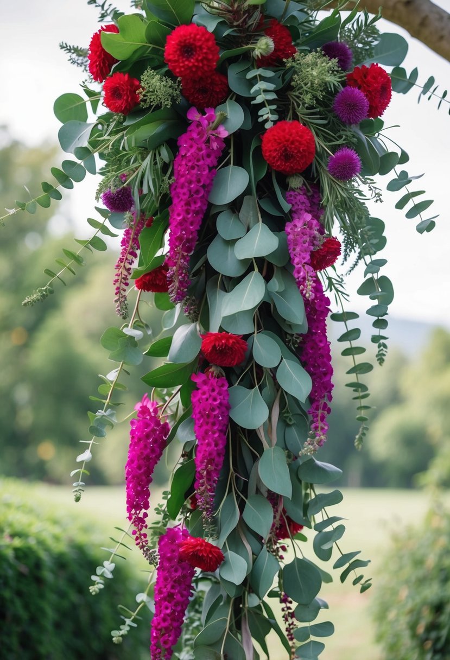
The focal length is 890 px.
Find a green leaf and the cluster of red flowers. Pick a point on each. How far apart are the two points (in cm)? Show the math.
Green leaf: at (180, 487), depth ≈ 110.0 cm
Cluster of red flowers: at (196, 65), depth ≈ 101.5 cm
Offset across the image ≈ 49.5 cm
Depth offset = 110.0 − 101.5 = 8.5 cm
Straight-line distance = √(offset across the image² + depth offset²) = √(49.5² + 8.5²) = 50.2 cm
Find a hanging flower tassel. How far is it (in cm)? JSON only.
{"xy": [191, 193], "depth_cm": 101.9}
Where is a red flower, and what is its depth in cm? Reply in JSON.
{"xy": [101, 55], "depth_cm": 109.3}
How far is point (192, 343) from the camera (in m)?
1.07
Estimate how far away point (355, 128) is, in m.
1.10
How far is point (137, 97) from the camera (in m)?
1.06
